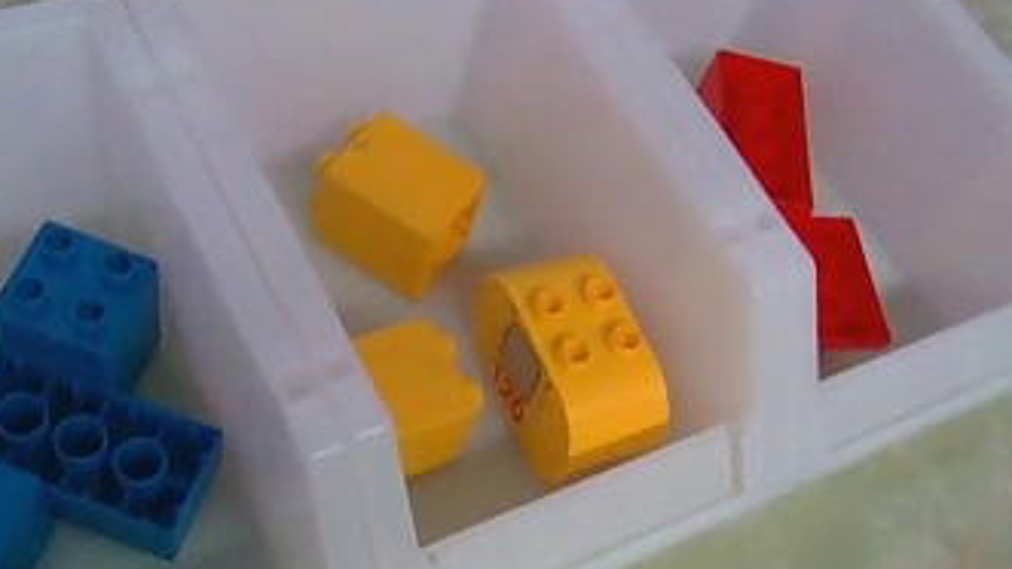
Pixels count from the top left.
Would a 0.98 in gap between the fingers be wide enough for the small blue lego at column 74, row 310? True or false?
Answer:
False
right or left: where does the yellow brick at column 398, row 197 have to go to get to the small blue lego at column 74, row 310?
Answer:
Left
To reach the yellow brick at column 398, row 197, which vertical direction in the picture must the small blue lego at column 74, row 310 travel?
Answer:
Up
